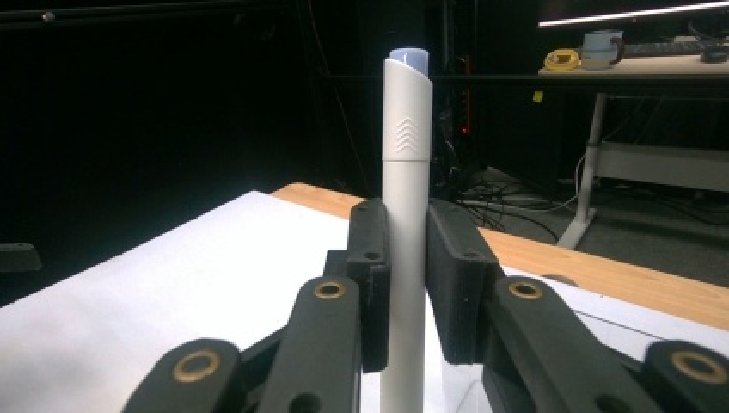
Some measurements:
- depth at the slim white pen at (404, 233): 3.8 inches
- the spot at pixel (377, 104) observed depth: 60.3 inches
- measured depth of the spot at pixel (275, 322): 15.7 inches
